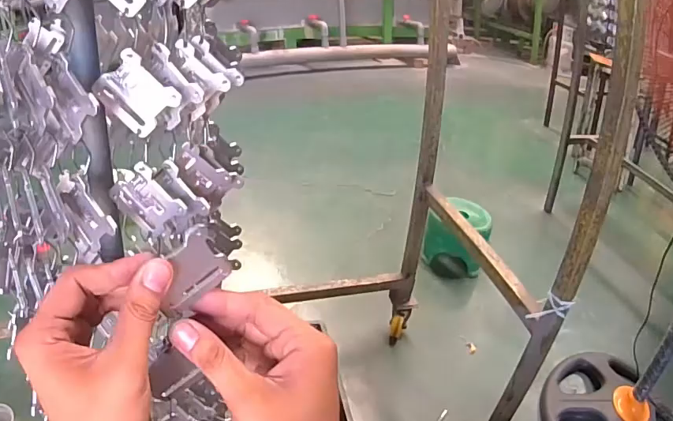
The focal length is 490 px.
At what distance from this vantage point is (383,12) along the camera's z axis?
409.4cm

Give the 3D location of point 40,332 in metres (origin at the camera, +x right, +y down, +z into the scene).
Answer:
(-0.153, 0.062, 0.213)

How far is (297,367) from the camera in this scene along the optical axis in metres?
0.268

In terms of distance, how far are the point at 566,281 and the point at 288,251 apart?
1054 mm

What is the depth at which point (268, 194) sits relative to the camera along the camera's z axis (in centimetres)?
197.6

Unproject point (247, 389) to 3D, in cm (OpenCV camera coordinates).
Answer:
(-4.8, 10.0, 25.6)

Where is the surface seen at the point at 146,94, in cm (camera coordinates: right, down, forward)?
(-12.0, -8.0, 29.8)

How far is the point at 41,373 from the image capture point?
209mm

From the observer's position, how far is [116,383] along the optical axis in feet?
0.727

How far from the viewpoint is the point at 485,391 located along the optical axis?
45.81 inches

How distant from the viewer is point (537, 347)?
72.5cm

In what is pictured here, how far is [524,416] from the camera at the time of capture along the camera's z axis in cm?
104.5

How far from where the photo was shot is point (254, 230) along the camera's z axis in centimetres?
170.7
